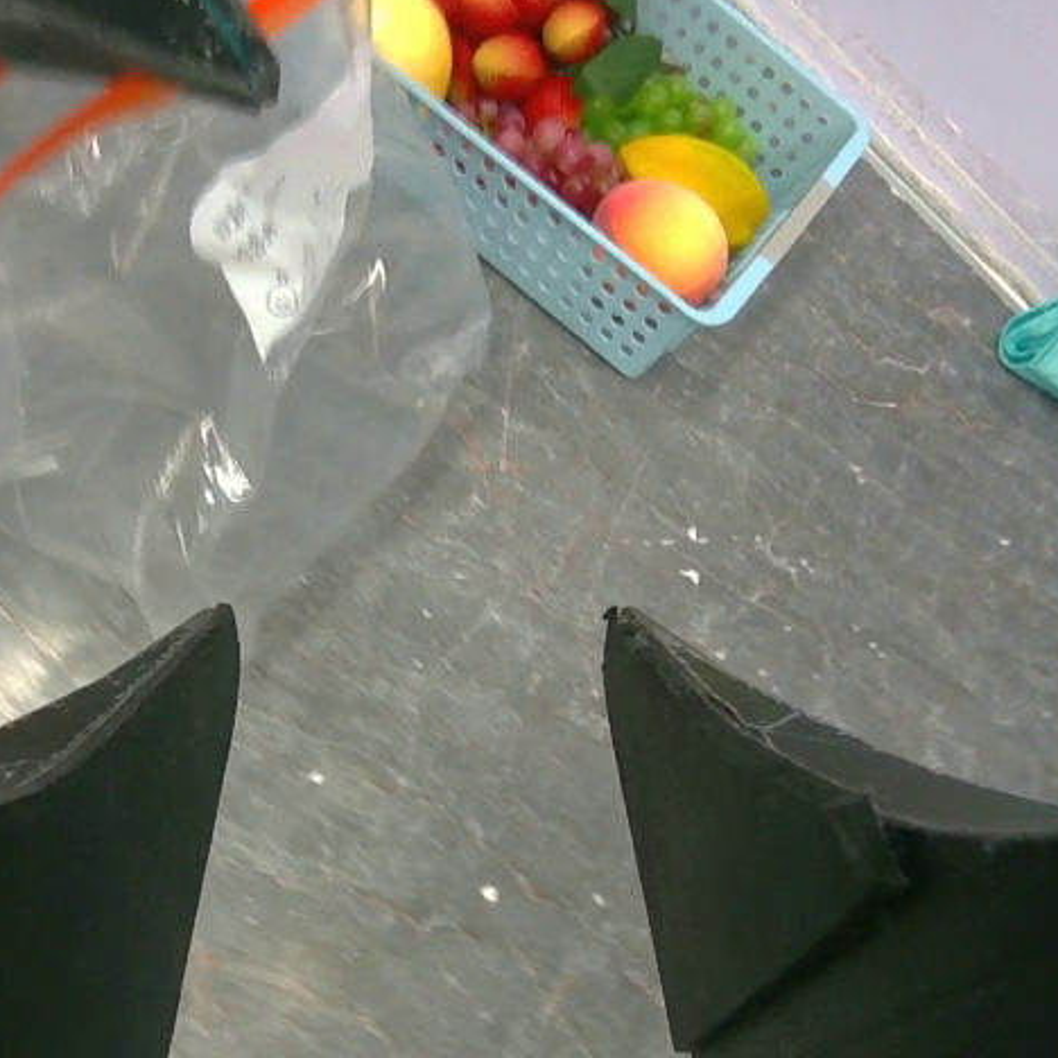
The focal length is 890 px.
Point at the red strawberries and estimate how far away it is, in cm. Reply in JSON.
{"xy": [498, 66], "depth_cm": 50.2}
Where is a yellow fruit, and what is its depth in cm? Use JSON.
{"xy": [701, 175], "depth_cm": 51.9}
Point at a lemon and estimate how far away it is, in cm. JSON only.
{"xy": [412, 37], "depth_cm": 47.9}
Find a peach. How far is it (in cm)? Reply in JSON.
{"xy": [656, 238], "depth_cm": 46.6}
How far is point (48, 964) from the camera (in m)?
0.077
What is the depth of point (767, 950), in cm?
8.0
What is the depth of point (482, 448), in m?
0.486
